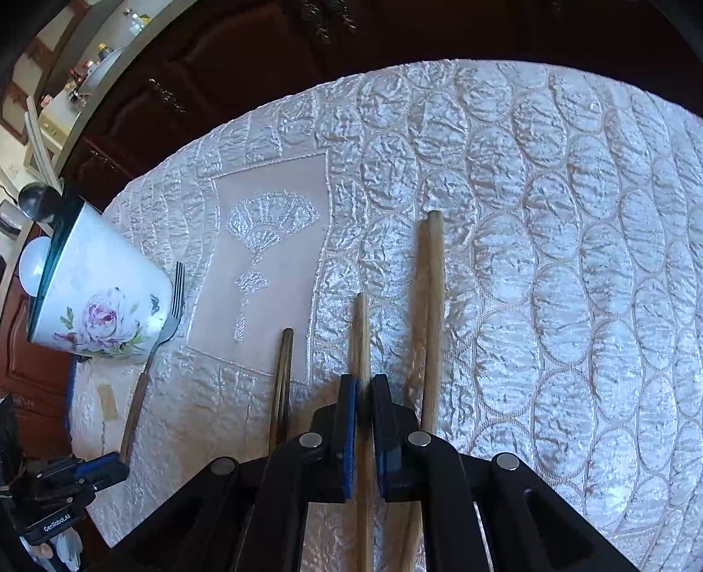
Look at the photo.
### does the surface at x=139, y=420 sit further than 30 cm away from the lens
Reply YES or NO.
NO

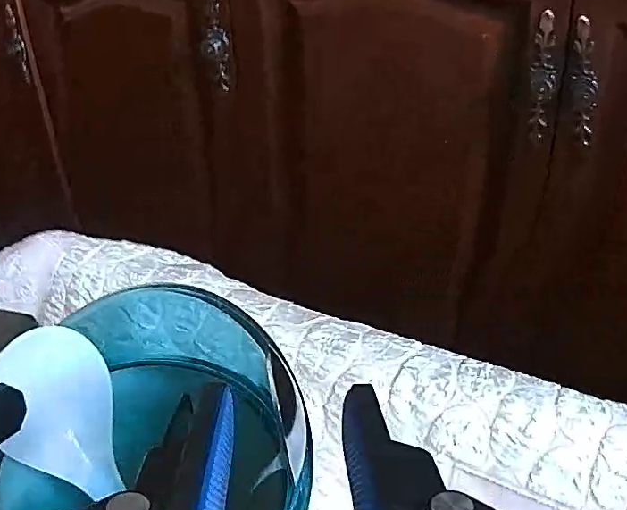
### does the surface at x=4, y=212 sit further than 140 cm away from the lens
Reply YES or NO.
NO

